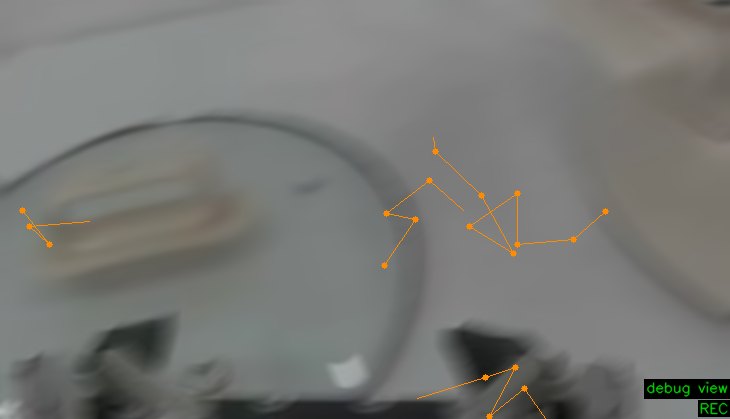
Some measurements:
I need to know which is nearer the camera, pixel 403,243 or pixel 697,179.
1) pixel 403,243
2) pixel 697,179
2
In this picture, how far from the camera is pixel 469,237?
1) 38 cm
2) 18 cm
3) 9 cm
1
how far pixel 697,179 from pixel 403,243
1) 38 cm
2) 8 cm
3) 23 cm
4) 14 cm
4
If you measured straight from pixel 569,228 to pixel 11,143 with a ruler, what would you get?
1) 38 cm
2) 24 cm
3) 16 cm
1
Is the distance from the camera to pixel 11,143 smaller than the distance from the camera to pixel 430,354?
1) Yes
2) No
2
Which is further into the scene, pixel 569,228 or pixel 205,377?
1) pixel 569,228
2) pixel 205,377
1
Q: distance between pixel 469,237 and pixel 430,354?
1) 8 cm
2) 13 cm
1
